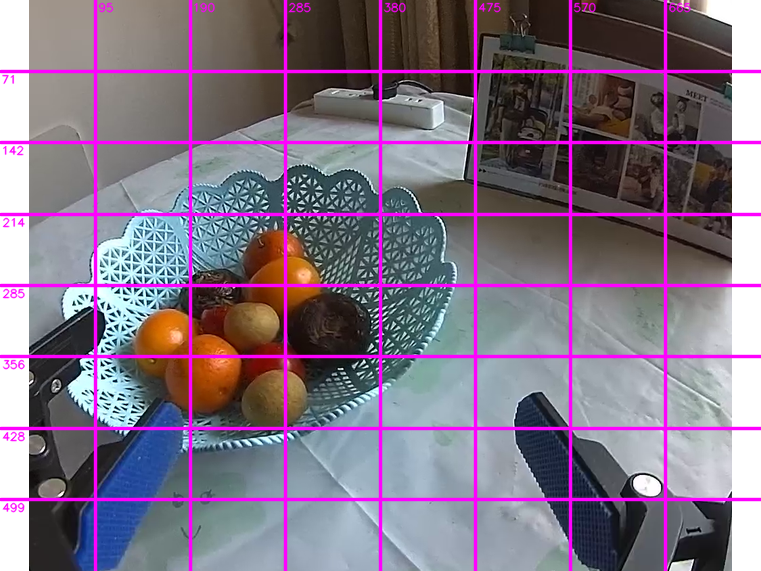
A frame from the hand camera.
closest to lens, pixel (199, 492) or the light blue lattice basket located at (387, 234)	pixel (199, 492)
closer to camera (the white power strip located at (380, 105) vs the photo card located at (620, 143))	the photo card
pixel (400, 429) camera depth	8 in
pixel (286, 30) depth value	30 in
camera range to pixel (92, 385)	6 in
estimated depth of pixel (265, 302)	9 in
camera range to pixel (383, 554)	6 in
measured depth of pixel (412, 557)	6 in
